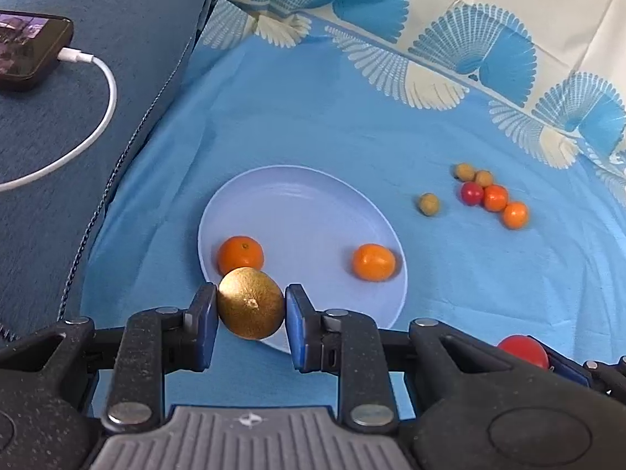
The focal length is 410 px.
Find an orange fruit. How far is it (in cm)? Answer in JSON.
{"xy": [238, 252], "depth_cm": 32.7}
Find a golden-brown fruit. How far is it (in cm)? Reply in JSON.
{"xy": [251, 304], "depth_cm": 12.6}
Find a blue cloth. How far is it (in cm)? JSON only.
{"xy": [601, 282], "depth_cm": 44.4}
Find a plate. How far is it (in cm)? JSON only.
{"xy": [306, 216], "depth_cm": 39.6}
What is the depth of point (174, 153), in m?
0.41
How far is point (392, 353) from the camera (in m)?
0.09
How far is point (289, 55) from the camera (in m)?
0.57
